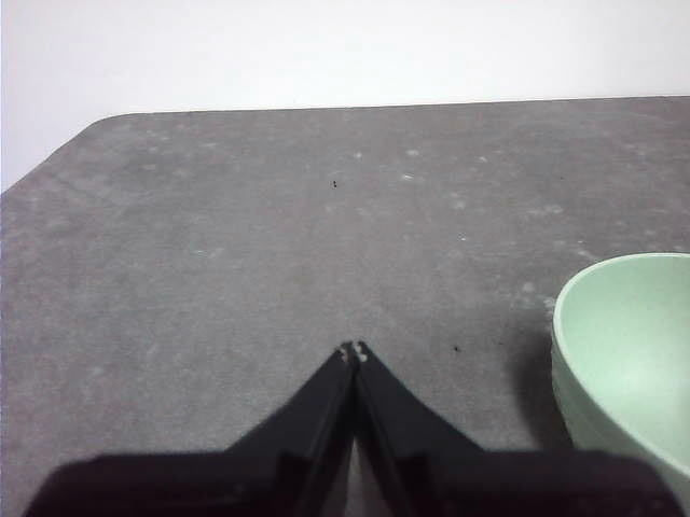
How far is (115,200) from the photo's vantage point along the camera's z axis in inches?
19.54

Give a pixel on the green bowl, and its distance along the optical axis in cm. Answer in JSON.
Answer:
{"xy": [631, 349], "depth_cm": 26.3}

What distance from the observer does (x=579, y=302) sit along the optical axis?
239 mm

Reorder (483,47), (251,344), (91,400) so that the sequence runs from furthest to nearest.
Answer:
1. (483,47)
2. (251,344)
3. (91,400)

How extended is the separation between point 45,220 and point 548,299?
44.8 cm

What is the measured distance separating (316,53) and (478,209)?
0.406 m

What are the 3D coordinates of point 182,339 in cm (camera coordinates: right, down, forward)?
(-11.0, 5.2, 31.8)

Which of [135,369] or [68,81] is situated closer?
[135,369]

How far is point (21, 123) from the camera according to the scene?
73.5cm

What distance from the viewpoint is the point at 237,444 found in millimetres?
81

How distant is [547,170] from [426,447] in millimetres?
518

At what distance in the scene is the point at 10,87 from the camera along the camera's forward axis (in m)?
0.707

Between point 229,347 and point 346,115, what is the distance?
1.656 ft

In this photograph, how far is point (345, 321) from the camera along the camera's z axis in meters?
0.331

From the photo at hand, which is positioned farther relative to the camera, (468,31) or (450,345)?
(468,31)

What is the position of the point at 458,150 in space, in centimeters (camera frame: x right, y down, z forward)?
(12.9, -13.4, 60.1)

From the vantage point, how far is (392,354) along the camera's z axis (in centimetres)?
30.3

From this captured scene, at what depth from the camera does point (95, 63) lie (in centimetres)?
70.6
